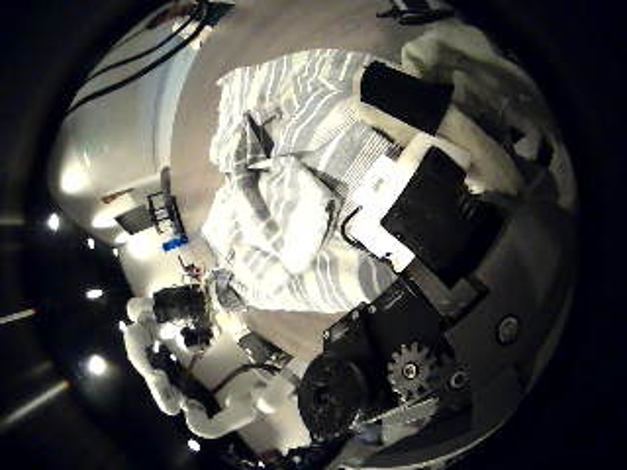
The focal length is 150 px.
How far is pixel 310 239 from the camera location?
0.521ft

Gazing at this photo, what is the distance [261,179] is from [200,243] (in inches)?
26.94

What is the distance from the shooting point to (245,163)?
187 mm

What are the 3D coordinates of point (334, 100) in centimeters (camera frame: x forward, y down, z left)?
(10.2, -11.4, -2.2)

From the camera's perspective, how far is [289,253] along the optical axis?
0.619 feet

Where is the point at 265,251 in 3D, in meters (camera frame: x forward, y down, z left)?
(0.224, 0.032, 0.067)

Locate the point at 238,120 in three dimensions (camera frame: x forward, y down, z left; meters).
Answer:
(0.173, -0.163, 0.104)

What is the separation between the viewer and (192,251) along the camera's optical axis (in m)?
0.989

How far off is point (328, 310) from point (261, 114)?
272 mm

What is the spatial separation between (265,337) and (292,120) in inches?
28.55

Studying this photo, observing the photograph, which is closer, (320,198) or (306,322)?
(320,198)

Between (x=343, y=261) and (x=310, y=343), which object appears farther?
(x=310, y=343)

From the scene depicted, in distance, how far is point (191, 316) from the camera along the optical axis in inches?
10.99

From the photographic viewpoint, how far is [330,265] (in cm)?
16.5

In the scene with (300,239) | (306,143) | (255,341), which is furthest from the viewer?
(255,341)

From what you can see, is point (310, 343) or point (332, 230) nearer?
point (332, 230)

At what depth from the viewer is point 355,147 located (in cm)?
11.0

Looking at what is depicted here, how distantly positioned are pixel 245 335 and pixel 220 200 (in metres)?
1.836

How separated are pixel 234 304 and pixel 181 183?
691mm

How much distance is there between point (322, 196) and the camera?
0.434 ft

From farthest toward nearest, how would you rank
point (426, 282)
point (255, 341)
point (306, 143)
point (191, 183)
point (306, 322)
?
point (255, 341) → point (191, 183) → point (306, 322) → point (306, 143) → point (426, 282)

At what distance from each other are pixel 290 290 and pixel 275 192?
0.470 ft

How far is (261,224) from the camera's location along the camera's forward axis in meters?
0.195
